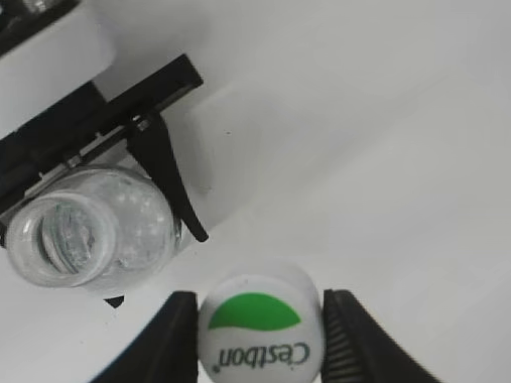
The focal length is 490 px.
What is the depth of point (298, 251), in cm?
32.9
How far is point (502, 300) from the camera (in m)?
0.332
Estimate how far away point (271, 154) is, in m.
0.326
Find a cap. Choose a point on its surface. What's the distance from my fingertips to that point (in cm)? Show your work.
Where the fingertips would meet: at (261, 326), depth: about 12.1 cm
Cap: at (259, 339), depth: about 10.4 cm
Forward = object depth - fingertip depth = 10.4 - 12.1 = -1.7 cm
Right of the fingertips: about 0.0 cm
Down from the fingertips: about -0.1 cm
Straight-line distance = sqrt(forward^2 + right^2 + down^2) = sqrt((-1.7)^2 + 0.0^2 + (-0.1)^2) = 1.7 cm
